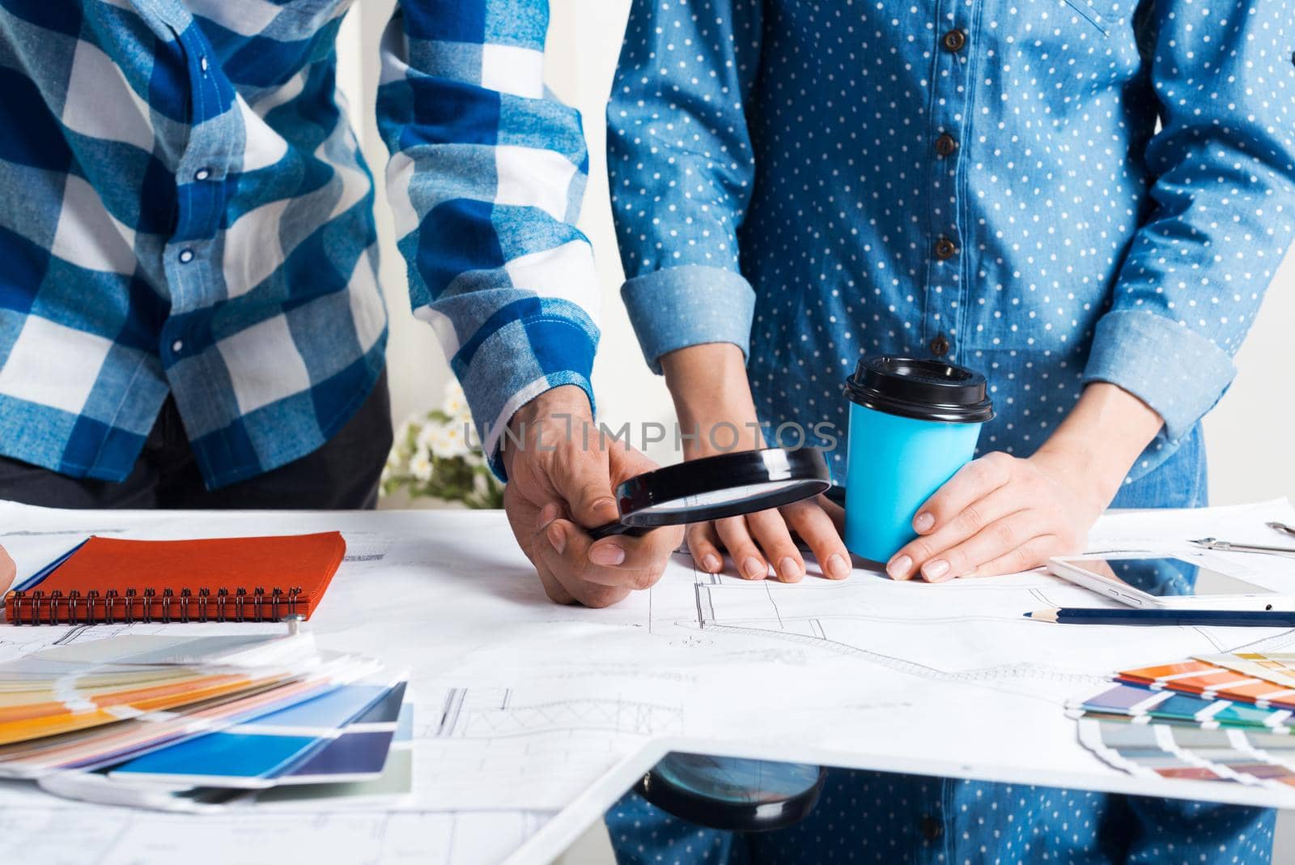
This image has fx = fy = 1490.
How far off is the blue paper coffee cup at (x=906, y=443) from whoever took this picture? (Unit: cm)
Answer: About 90.3 centimeters from the camera.
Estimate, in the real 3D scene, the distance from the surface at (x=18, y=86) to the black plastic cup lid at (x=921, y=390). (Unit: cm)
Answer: Best guess: 64.9 centimeters.
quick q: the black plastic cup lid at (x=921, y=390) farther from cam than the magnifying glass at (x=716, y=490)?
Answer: yes
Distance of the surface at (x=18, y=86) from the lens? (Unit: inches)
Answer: Maybe 40.3 inches.
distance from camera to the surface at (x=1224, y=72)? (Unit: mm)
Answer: I'd say 1031 millimeters.
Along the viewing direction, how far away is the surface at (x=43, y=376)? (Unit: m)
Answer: Somewhere near 1.053 meters.
